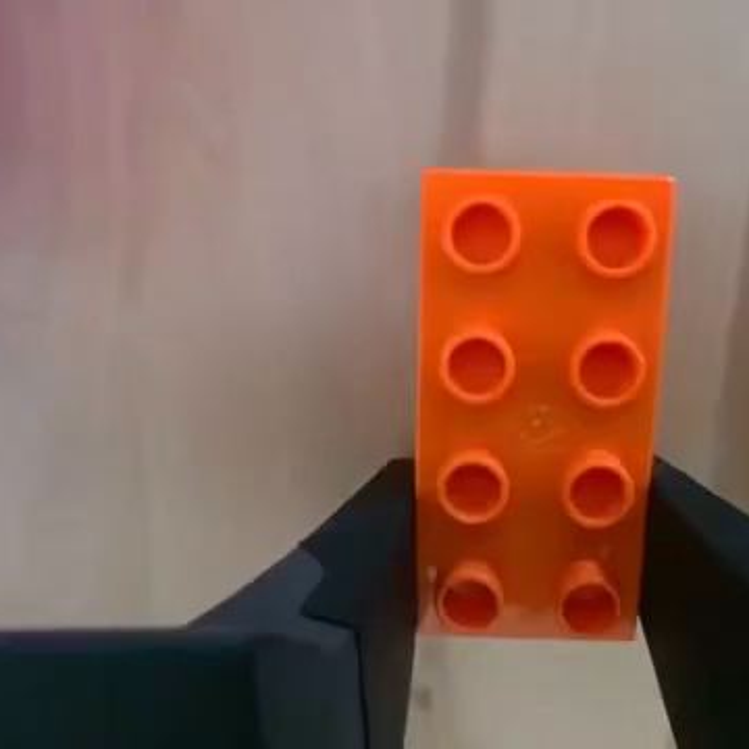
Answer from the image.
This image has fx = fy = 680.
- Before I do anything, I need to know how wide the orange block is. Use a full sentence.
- To grasp the orange block, the gripper must open about 32mm.
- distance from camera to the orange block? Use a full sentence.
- The camera is separated from the orange block by 90mm.
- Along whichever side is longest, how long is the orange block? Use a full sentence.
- The length of the orange block is about 64mm.
